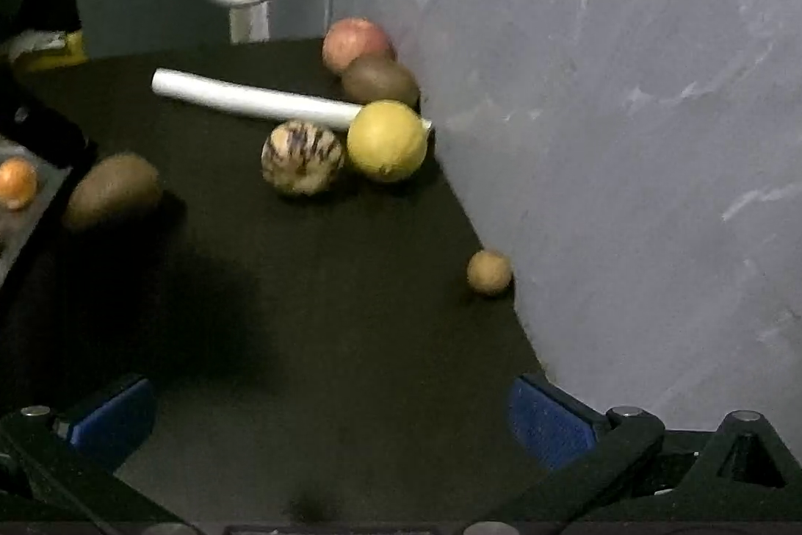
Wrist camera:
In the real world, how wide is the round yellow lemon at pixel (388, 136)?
5.5 cm

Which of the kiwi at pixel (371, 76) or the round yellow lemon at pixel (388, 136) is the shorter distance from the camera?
The round yellow lemon

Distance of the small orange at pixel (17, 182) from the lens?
34.8 cm

